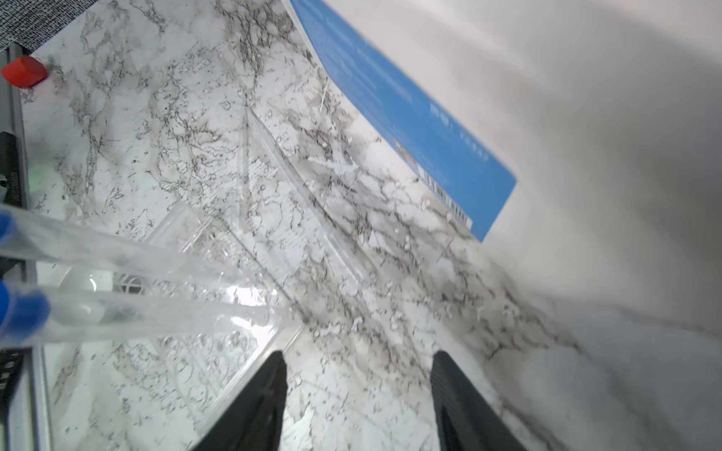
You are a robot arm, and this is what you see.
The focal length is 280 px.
Give me the depth of pixel x=193, y=236. Use a full sentence.
=> The distance from the camera to pixel x=193, y=236 is 25.4 cm.
Which of pixel x=611, y=426 and the marble tabletop at x=144, y=77 is the camera farther from? Use a full sentence.
=> Of the pair pixel x=611, y=426 and the marble tabletop at x=144, y=77, the one farther out is the marble tabletop at x=144, y=77.
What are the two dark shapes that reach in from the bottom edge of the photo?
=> They are the black fingers of the gripper.
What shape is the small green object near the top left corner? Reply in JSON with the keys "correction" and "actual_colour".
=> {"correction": "There is no small green object near the top left corner; the small object there is red.", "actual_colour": "red"}
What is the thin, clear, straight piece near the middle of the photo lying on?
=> A marble-patterned surface
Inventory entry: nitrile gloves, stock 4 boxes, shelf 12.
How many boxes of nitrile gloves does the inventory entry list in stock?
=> 4 boxes
